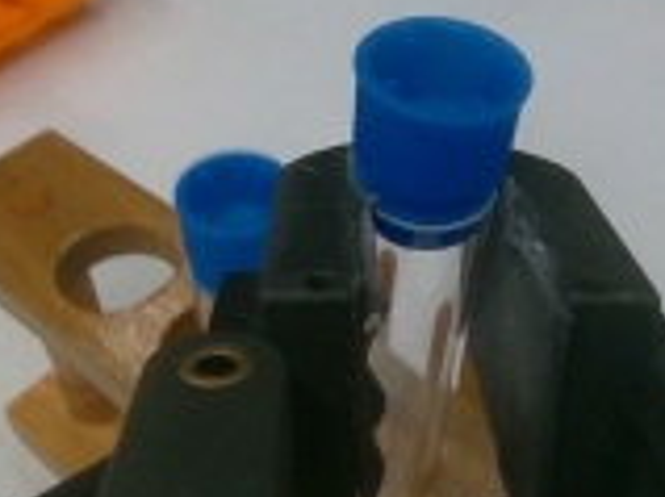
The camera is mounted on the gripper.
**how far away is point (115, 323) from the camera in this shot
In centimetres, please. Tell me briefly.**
From where the picture was taken, point (115, 323) is about 15.9 cm away.

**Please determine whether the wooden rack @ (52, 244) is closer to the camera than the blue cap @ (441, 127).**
nope

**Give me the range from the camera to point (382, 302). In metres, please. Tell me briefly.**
Point (382, 302) appears at a camera distance of 0.089 m.

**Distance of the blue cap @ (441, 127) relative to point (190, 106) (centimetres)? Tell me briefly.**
The real-world distance between point (190, 106) and the blue cap @ (441, 127) is approximately 28.2 cm.

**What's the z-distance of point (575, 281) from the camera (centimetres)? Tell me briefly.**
The camera sees point (575, 281) at a depth of 7.5 cm.

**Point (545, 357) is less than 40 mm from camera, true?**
nope

